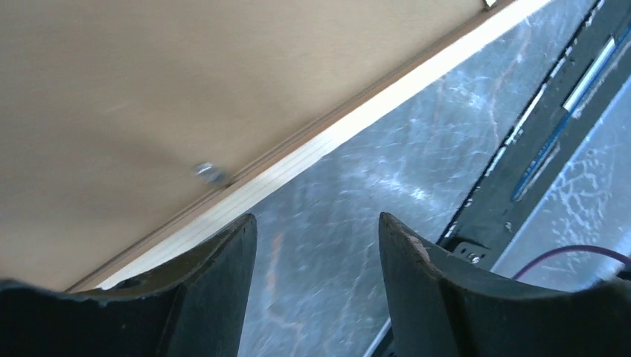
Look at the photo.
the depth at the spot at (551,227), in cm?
40.5 centimetres
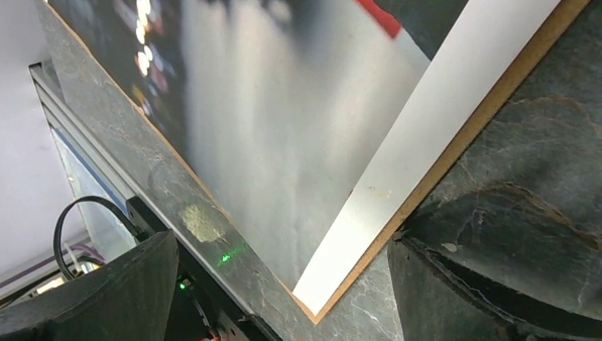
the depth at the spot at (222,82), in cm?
19.0 centimetres
